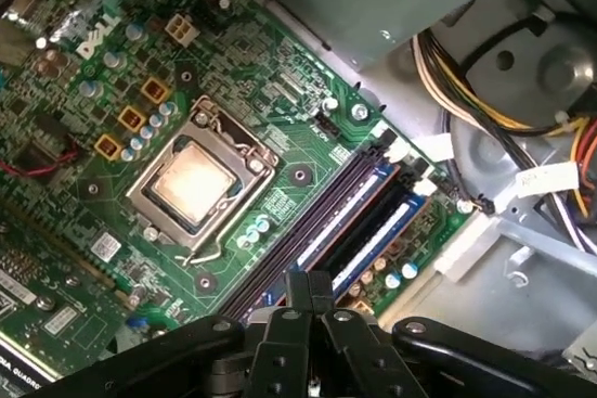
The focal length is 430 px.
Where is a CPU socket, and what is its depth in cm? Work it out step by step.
Position in the image: (213, 167)
Edge pixels: (159, 228), (244, 129)
Span in pixels = √((244 - 159)² + (228 - 129)²) = 130 px
Actual span ≈ 6.6 cm
Distance from the camera = focal length · actual span / span in pixels = 430 · 6.6 / 130 = 21.8 cm
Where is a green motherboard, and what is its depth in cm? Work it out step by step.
Position in the image: (168, 129)
Edge pixels: (48, 242), (259, 5)
Span in pixels = √((259 - 48)² + (242 - 5)²) = 317 px
Actual span ≈ 15.9 cm
Distance from the camera = focal length · actual span / span in pixels = 430 · 15.9 / 317 = 21.6 cm
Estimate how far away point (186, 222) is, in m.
0.22
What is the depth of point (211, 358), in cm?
10.5
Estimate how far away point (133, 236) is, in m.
0.22
